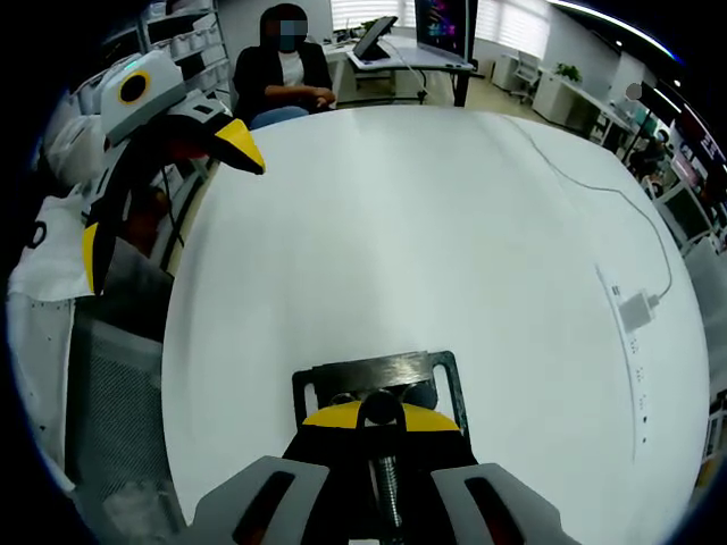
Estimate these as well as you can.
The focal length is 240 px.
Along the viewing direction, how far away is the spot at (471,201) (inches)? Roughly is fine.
11 in
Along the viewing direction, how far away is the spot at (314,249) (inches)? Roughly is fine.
10 in
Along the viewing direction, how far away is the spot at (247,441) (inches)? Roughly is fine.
6 in
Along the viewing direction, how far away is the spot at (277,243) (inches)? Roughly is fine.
10 in
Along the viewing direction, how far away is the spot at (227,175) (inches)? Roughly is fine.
13 in
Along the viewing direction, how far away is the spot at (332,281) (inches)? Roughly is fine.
9 in
